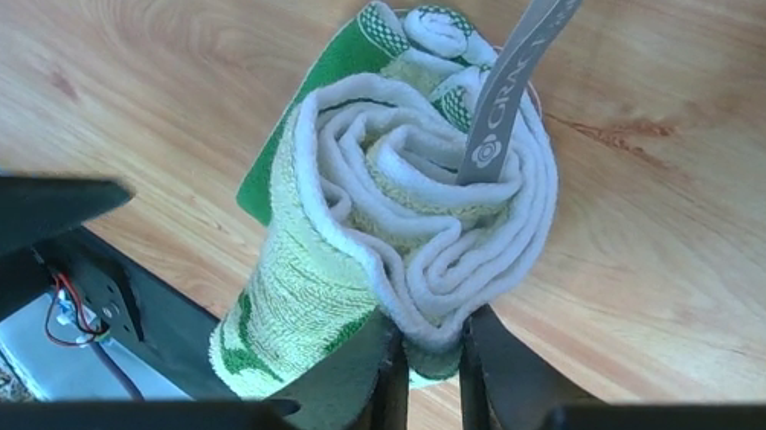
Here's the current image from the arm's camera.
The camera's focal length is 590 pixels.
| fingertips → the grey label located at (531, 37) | 6.6 cm |
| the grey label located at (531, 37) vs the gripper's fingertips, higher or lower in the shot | higher |
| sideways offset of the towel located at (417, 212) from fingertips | left 0.4 cm |
